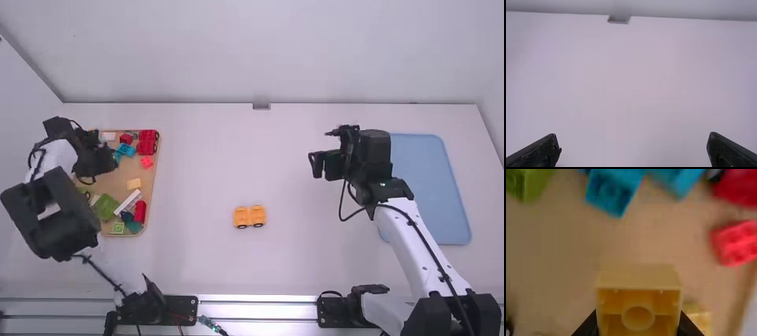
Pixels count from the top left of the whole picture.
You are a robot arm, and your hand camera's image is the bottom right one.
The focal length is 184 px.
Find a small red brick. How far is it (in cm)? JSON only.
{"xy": [737, 243], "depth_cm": 14.6}
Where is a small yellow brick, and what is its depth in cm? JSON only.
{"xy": [700, 318], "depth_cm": 15.3}
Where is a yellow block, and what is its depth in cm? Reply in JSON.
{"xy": [639, 323], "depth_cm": 7.1}
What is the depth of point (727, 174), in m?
0.132
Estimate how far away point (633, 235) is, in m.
0.156
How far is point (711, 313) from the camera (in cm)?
17.5
